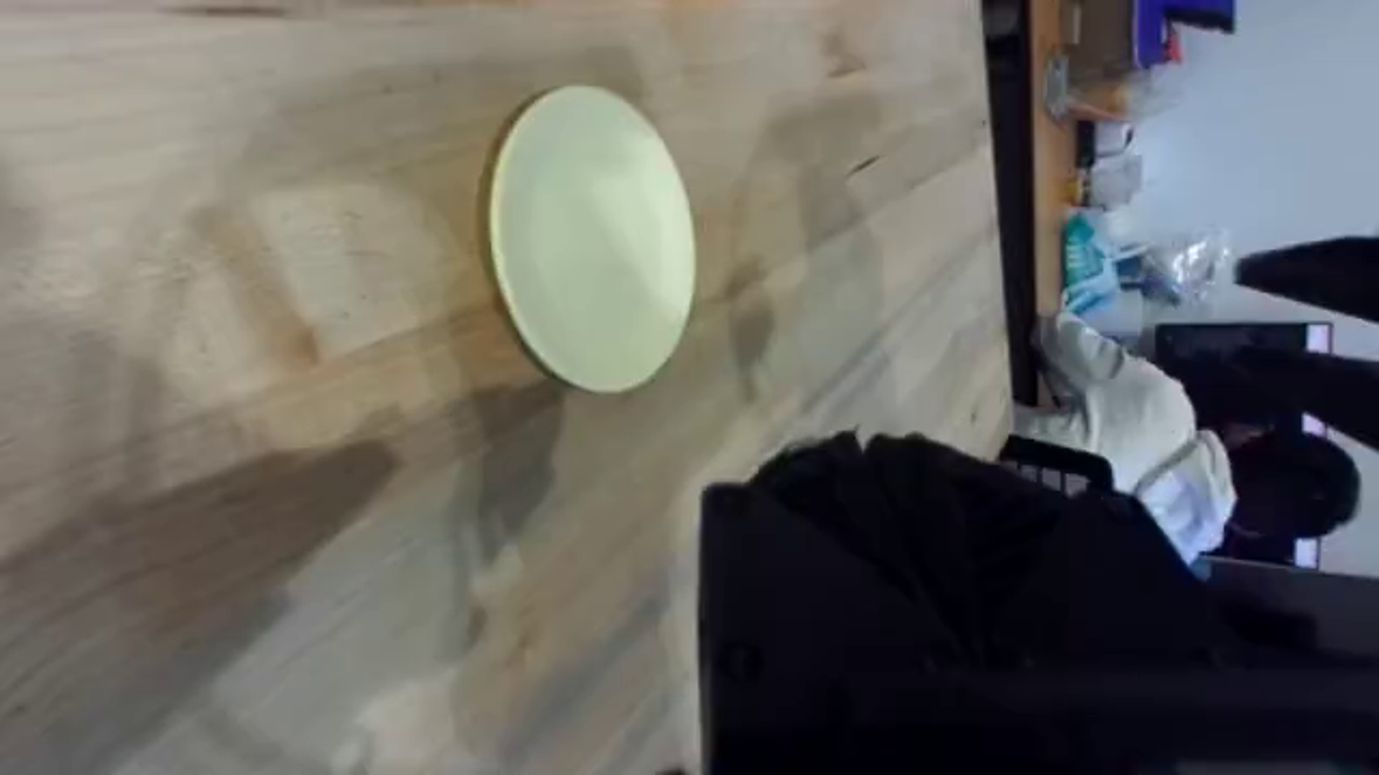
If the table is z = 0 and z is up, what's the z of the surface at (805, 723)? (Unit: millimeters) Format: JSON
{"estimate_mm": 165}
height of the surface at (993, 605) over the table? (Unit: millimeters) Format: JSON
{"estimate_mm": 179}
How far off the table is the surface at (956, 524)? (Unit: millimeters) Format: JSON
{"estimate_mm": 170}
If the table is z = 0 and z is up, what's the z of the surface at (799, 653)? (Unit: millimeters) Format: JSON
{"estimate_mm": 160}
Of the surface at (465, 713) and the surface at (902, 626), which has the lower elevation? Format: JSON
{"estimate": "surface at (465, 713)"}
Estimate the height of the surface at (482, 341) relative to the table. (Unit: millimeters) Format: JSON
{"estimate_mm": 0}
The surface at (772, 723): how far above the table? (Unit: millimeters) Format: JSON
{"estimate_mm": 162}
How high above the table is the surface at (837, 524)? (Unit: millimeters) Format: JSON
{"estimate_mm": 154}
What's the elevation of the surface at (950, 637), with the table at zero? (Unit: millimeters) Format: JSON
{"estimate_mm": 176}
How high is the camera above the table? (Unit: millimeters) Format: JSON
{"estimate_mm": 206}
